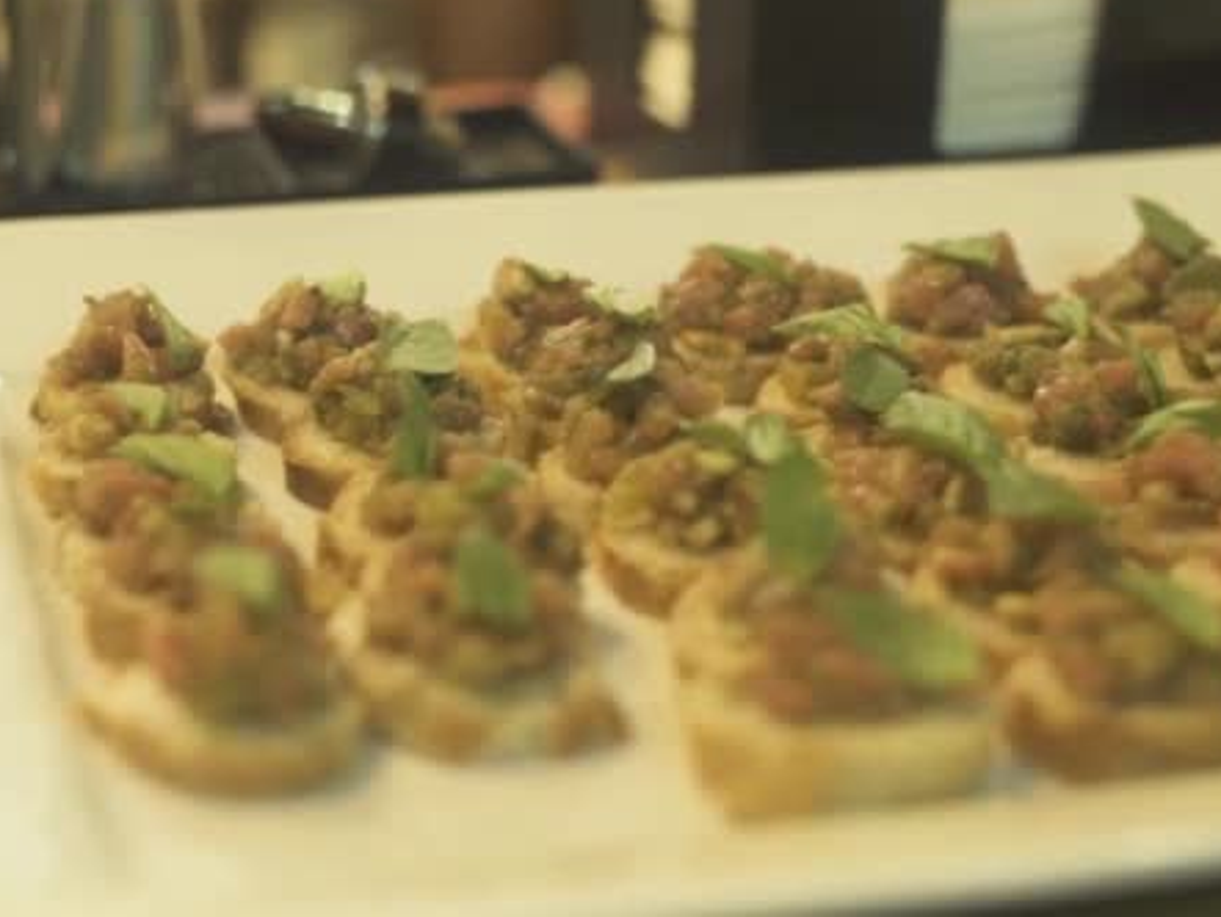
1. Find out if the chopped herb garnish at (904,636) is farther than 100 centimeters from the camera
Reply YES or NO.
NO
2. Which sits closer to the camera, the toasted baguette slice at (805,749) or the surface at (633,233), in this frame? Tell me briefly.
The toasted baguette slice at (805,749) is in front.
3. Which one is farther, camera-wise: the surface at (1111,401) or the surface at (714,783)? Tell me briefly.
I think the surface at (1111,401).
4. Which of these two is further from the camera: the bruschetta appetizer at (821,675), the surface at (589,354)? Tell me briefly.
It would be the surface at (589,354).
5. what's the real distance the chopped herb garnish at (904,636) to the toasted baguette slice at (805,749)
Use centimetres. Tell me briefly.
Looks like 2.8 centimeters.
